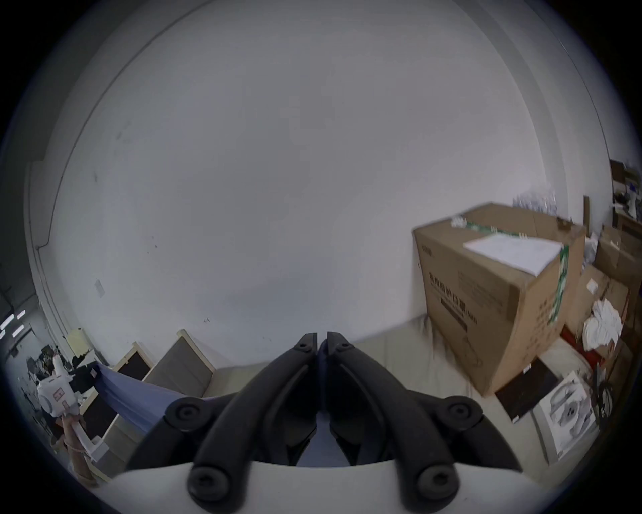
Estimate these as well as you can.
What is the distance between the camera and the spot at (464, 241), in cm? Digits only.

53.8

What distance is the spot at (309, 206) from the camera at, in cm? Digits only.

79.5

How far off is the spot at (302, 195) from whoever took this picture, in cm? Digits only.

77.9

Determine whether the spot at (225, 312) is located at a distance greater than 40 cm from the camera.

Yes.

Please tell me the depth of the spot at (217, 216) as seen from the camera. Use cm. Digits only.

80.8

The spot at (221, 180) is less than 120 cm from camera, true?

Yes.

